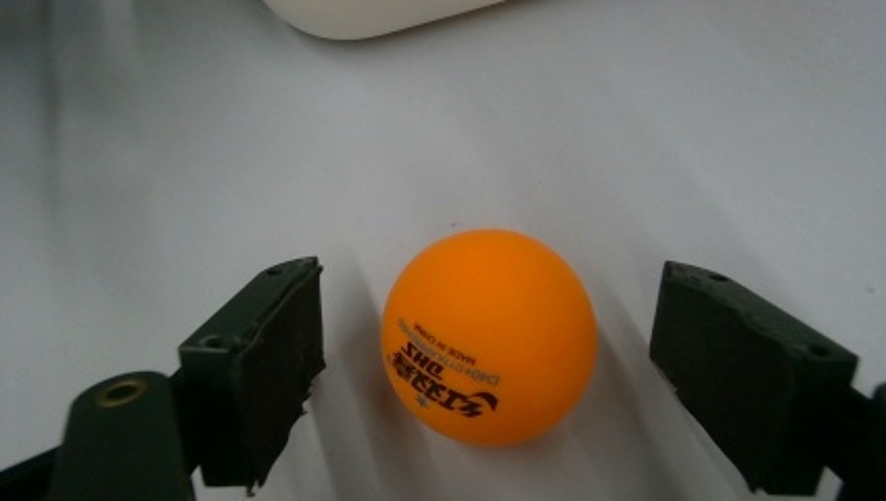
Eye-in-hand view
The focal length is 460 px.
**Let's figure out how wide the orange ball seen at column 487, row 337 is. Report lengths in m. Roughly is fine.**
0.04 meters

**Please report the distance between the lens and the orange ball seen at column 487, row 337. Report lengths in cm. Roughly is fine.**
7 centimeters

